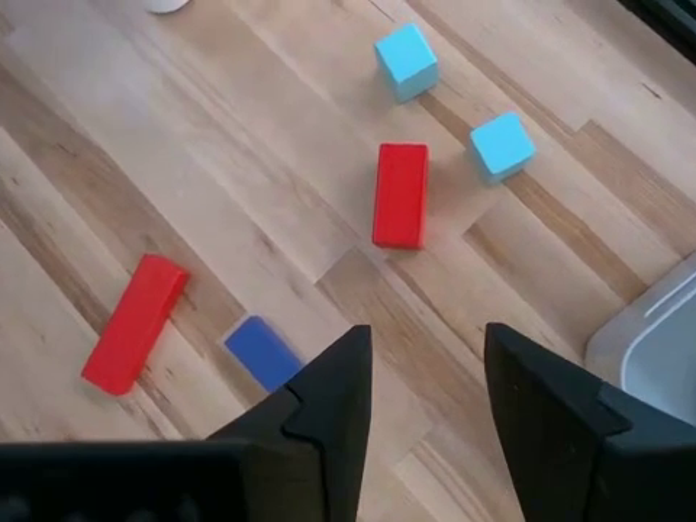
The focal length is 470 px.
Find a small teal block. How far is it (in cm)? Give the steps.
Pixel: (406, 60)
Endpoints: (393, 32), (423, 92)
Size in the image = sqrt((423 - 393)^2 + (92 - 32)^2) = 67 px
True size: about 4.1 cm
Distance from the camera = focal length * true size / size in the image = 470 * 4.1 / 67 = 28.8 cm
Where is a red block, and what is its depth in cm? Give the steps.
Pixel: (116, 360)
Endpoints: (101, 389), (169, 261)
Size in the image = sqrt((169 - 101)^2 + (389 - 261)^2) = 145 px
True size: about 9.3 cm
Distance from the camera = focal length * true size / size in the image = 470 * 9.3 / 145 = 30.1 cm
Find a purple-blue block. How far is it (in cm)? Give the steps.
Pixel: (255, 342)
Endpoints: (246, 369), (279, 340)
Size in the image = sqrt((279 - 246)^2 + (369 - 340)^2) = 44 px
True size: about 2.7 cm
Distance from the camera = focal length * true size / size in the image = 470 * 2.7 / 44 = 28.8 cm
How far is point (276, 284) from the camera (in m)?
0.313
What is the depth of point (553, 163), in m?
0.305
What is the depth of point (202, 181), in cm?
32.4
